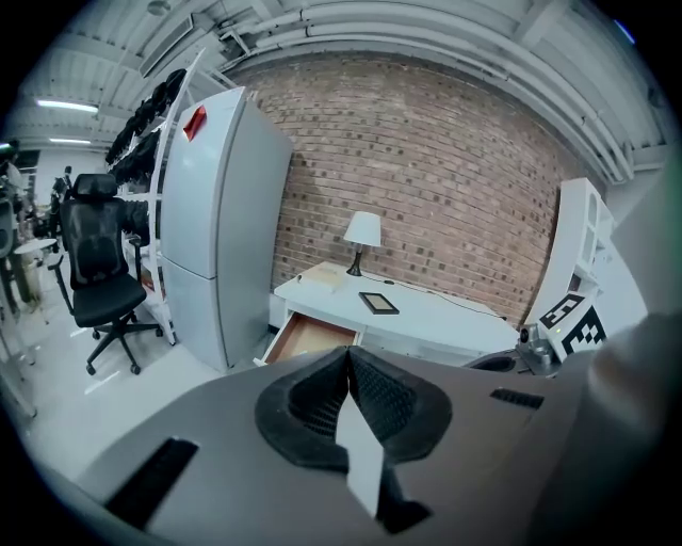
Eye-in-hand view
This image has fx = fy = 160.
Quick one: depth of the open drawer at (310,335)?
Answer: 693 millimeters.
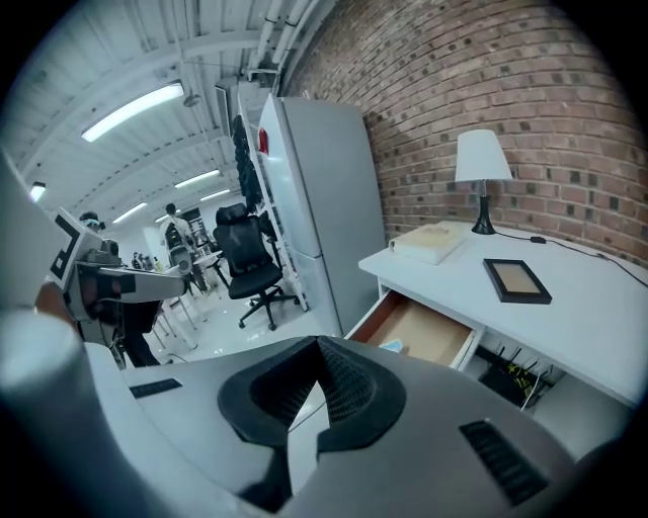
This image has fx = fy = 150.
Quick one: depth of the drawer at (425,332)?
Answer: 414 millimeters.
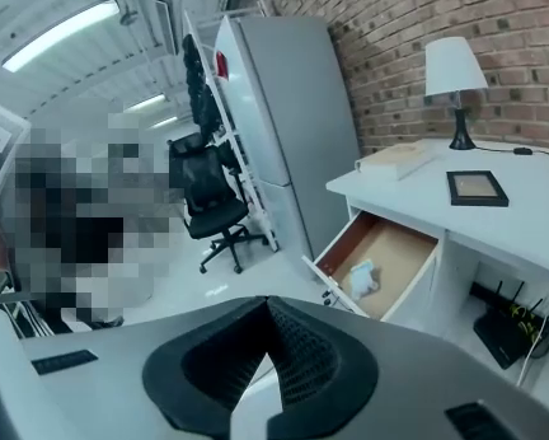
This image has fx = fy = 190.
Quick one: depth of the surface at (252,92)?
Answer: 732 millimeters.
